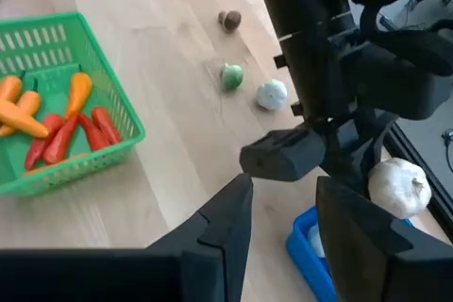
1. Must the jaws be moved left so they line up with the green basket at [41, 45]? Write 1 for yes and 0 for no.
1
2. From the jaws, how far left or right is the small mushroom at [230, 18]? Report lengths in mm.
From here, 50 mm left.
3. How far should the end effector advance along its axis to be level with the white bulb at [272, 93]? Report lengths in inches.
Approximately 10.3 in.
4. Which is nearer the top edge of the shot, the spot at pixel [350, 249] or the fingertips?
The fingertips are closer to the top edge than the spot at pixel [350, 249].
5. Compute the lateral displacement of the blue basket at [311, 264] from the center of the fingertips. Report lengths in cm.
3.4 cm right.
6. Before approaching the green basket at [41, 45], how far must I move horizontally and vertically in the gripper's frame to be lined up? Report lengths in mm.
Move the gripper 218 mm left and 33 mm up.
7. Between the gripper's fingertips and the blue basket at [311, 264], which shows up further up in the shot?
In the shot, the gripper's fingertips appear further up.
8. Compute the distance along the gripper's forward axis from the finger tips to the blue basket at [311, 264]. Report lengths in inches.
The blue basket at [311, 264] is 4.4 in ahead.
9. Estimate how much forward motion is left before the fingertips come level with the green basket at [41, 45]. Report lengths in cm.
Around 20.3 cm forward.
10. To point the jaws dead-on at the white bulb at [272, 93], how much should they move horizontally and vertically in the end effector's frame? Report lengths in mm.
The alignment correction needed for the white bulb at [272, 93] in gripper coordinates is 4 mm right and 28 mm down.
